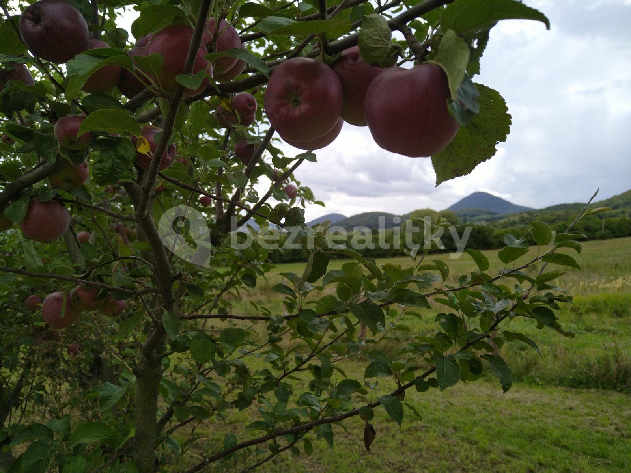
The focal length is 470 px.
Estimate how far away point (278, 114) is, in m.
0.38
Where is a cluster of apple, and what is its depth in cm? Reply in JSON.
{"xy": [360, 103], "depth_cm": 38.8}
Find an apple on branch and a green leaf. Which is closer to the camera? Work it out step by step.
Apple on branch: pixel (411, 111), depth ≈ 31.6 cm
Green leaf: pixel (475, 138), depth ≈ 37.5 cm
Depths: 31.6 < 37.5
Closer to the camera: apple on branch
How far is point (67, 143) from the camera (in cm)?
46.5
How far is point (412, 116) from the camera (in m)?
0.32
